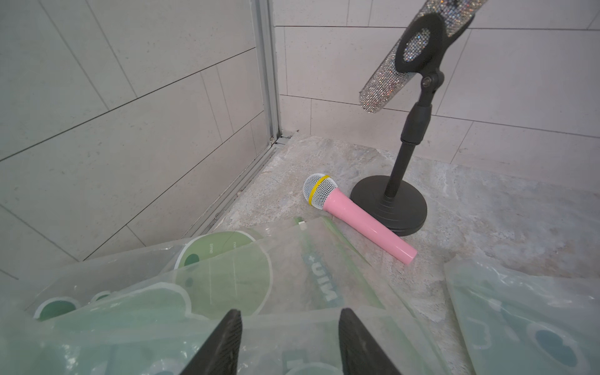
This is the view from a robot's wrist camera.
Operator: How far back from the lens is pixel (471,230)?
a: 292 millimeters b: 148 millimeters
Robot: a
Operator: How far is the pink microphone @ (360,221) from where the picture was taken?
a: 596 millimeters b: 284 millimeters
Robot: b
Operator: Is pixel (54,140) further away from the camera than the stand @ (389,205)?
a: No b: Yes
Robot: a
